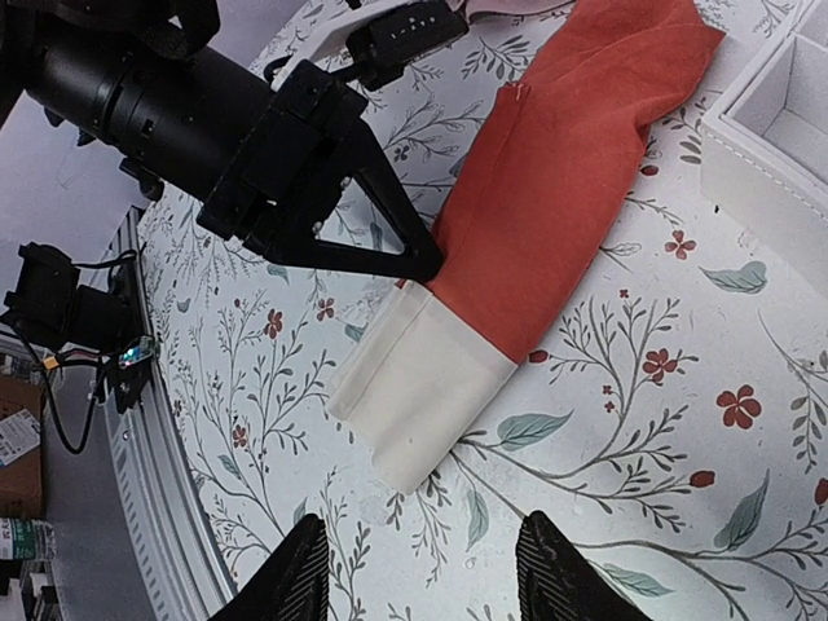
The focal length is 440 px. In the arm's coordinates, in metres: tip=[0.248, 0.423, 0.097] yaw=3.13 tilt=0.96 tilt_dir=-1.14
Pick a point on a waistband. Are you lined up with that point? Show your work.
Waistband: pixel (421, 390)
Going straight down, the gripper lands at: (531, 506)
Error right in the image ~ -0.043 m
Error up in the image ~ 0.053 m
Image right, in the arm's axes = (cos(yaw), sin(yaw)) = (cos(3.13), sin(3.13)) = (-1.000, 0.012)
Image up, in the arm's axes = (-sin(yaw), cos(yaw)) = (-0.012, -1.000)
Move = error right * image right + error up * image up = -0.043 * (-1.000, 0.012) + 0.053 * (-0.012, -1.000) = (0.042, -0.054) m
Goal = tip + move = (0.248, 0.423) + (0.042, -0.054) = (0.290, 0.369) m
Length of the move = sqrt(0.042**2 + (-0.054)**2) = 0.068 m
Lined up (within 0.02 m)? 0.068 >= 0.02, so no
